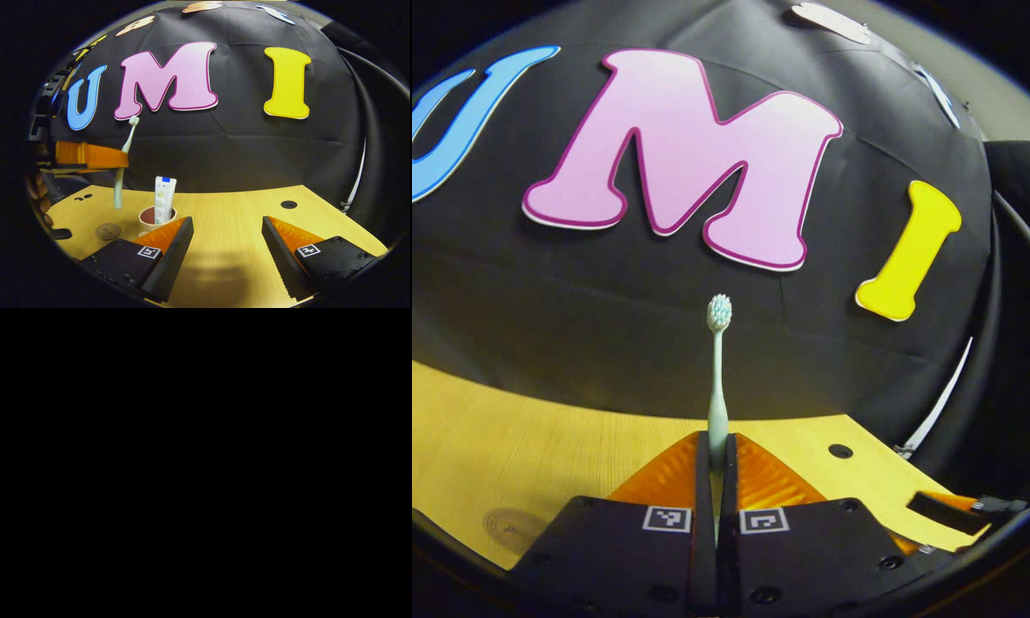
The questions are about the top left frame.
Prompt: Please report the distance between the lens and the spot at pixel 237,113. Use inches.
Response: approx. 15.0 inches

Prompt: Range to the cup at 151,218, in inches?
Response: approx. 9.3 inches

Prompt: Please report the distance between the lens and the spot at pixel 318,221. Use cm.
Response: approx. 20.8 centimeters

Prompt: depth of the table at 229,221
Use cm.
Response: approx. 30.1 centimeters

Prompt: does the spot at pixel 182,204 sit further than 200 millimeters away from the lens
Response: yes

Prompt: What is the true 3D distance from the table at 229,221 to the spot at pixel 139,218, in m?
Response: approx. 0.214 meters

